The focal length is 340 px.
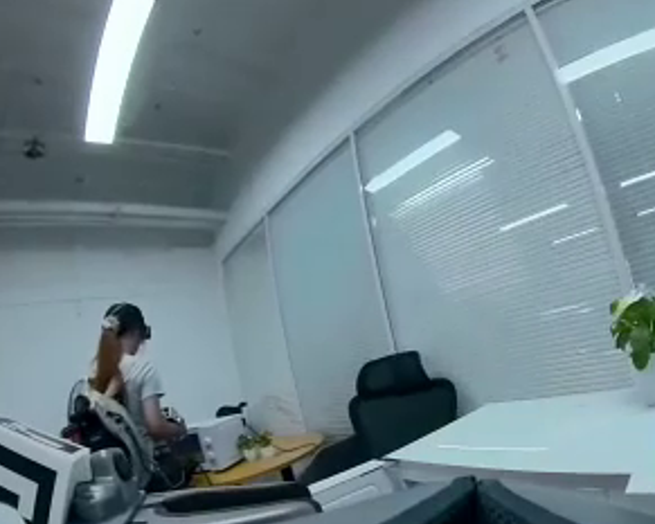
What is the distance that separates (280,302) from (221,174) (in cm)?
181.9

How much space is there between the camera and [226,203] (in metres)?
3.627

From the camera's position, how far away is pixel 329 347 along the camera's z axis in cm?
212.6

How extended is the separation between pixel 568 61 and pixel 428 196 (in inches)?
32.30

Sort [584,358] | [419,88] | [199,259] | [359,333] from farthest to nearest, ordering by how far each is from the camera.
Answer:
[199,259], [359,333], [419,88], [584,358]

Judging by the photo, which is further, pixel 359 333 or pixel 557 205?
pixel 359 333

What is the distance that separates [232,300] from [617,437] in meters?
3.494

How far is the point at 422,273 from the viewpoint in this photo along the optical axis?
152.0 cm

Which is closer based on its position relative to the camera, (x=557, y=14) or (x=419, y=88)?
(x=557, y=14)

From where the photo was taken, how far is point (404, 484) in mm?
427

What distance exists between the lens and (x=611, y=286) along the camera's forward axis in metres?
0.822

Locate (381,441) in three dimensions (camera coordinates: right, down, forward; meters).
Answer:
(0.199, 0.817, 1.428)

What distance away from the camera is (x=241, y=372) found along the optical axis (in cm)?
338.9

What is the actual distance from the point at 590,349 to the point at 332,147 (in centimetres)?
181.8

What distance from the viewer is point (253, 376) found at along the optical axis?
3.171 meters

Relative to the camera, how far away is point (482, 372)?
4.019 feet

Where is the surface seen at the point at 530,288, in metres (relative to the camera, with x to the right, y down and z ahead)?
(0.720, 0.089, 1.073)
